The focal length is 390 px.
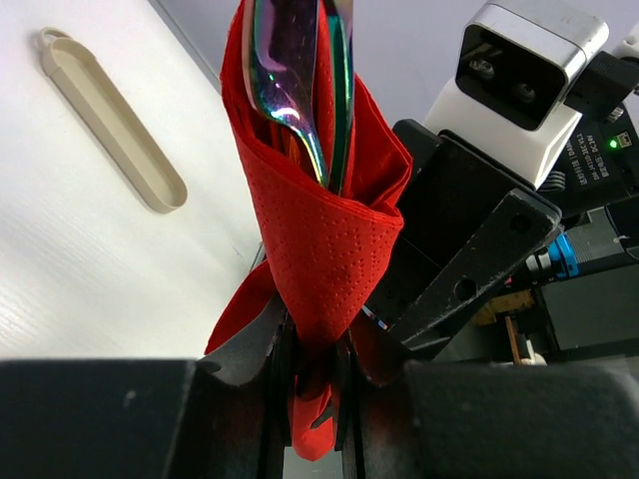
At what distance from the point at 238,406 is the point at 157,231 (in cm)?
41.2

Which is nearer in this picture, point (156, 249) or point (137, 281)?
point (137, 281)

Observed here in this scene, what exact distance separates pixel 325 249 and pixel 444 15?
0.615 m

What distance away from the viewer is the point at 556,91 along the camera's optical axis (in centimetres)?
14.1

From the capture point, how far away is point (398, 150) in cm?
9.3

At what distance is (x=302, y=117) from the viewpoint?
0.079 meters

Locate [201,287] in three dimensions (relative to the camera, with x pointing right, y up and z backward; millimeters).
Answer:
(-137, -53, -450)

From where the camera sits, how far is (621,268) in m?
4.083

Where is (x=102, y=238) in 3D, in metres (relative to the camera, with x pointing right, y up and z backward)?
(-0.205, 0.004, -0.366)

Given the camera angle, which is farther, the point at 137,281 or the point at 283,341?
the point at 137,281

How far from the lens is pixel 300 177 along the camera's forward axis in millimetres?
76

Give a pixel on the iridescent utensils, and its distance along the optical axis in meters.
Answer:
[300, 80], 0.076 meters

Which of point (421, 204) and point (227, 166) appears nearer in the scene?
point (421, 204)

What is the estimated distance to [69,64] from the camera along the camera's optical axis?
388 millimetres

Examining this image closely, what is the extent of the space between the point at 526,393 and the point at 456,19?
2.158ft

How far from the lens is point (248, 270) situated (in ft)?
1.737

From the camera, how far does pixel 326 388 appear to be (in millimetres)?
109

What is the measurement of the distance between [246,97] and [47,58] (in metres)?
0.403
